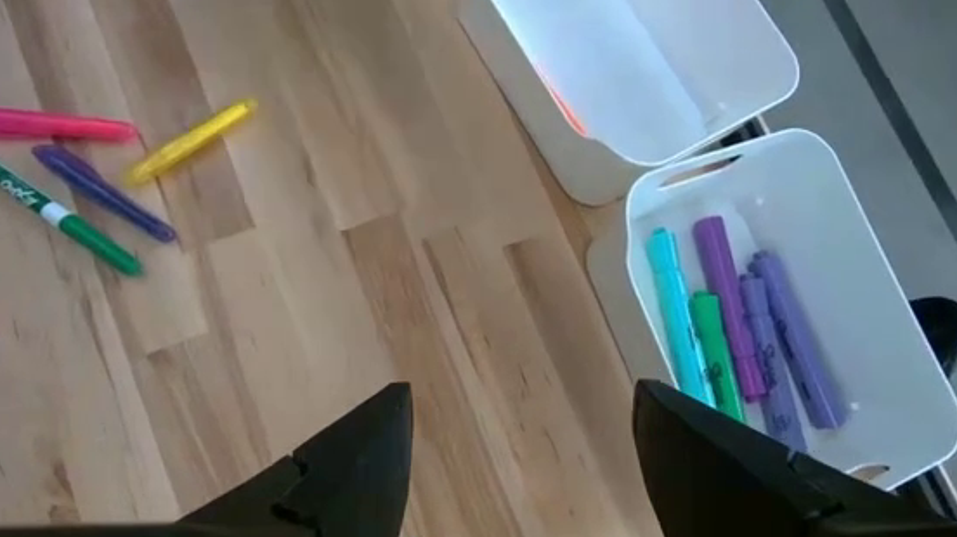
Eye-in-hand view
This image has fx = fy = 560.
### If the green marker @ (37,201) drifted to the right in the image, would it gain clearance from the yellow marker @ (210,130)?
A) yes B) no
B) no

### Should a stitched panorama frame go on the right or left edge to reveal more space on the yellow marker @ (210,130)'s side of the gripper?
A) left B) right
A) left

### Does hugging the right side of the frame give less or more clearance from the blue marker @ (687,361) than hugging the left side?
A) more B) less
B) less

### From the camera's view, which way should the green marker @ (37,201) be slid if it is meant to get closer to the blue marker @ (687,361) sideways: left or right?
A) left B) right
B) right

